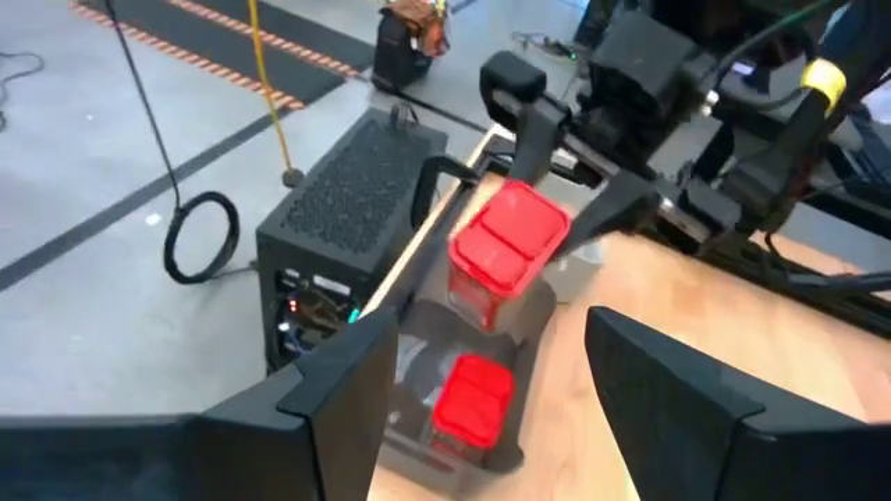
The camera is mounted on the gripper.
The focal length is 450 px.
Prompt: Would the red lid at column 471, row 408 be narrow enough for fingers opened to 3 centimetres?
Response: no

Prompt: can you tell me if the red box at column 503, row 248 is down or up from the red lid in the picture?
Response: up

Prompt: Is the width of the red box at column 503, row 248 too great for fingers that open to 3 centimetres?
Response: yes

